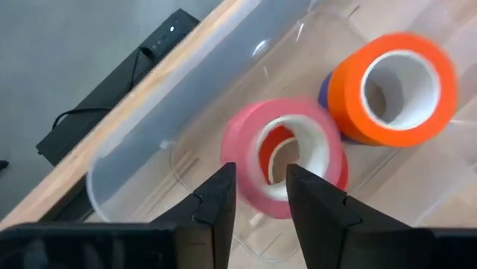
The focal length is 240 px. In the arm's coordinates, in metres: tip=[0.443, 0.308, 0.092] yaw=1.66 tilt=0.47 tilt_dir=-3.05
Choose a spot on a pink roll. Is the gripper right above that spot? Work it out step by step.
Pink roll: pixel (283, 156)
Going straight down, the gripper lands at: (259, 176)
Offset right in the picture ≈ 0.020 m
Offset up in the picture ≈ 0.012 m
Picture right, in the arm's axes = (cos(yaw), sin(yaw)) = (cos(1.66), sin(1.66)) = (-0.089, 0.996)
Picture up, in the arm's axes = (-sin(yaw), cos(yaw)) = (-0.996, -0.089)
Move = offset right · picture right + offset up · picture up = 0.020 · (-0.089, 0.996) + 0.012 · (-0.996, -0.089) = (-0.014, 0.019) m
Target = tip + move = (0.443, 0.308) + (-0.014, 0.019) = (0.429, 0.327) m
Distance to move = √((-0.014)² + 0.019²) = 0.024 m
Lined up (within 0.02 m)? 0.024 ≥ 0.02, so no
